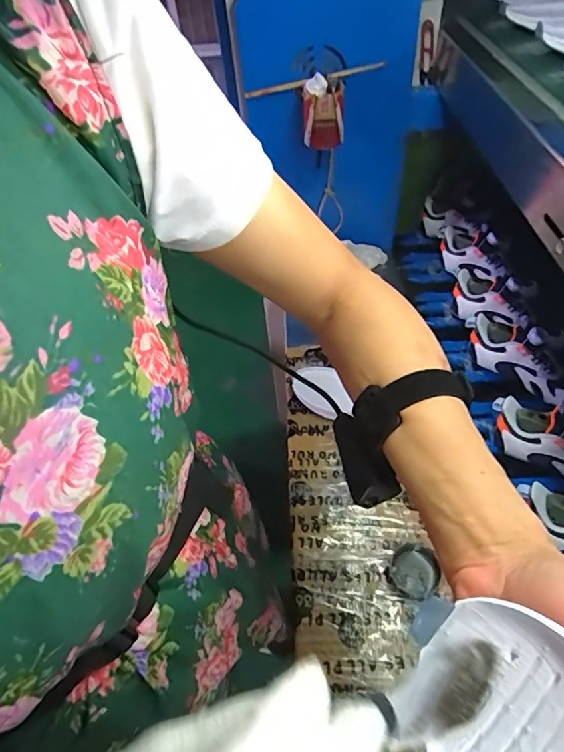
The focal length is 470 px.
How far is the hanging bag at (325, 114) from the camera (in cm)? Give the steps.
Edge pixels: (328, 92), (329, 150)
Actual span ≈ 9.5 cm
Span in pixels = √((329 − 328)² + (150 − 92)²) = 58 px
Depth = focal length × actual span / span in pixels = 470 × 9.5 / 58 = 77.0 cm
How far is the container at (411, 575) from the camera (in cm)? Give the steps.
Edge pixels: (414, 544), (414, 599)
Actual span ≈ 6.7 cm
Span in pixels = 599 − 544 = 55 px
Depth = focal length × actual span / span in pixels = 470 × 6.7 / 55 = 57.3 cm
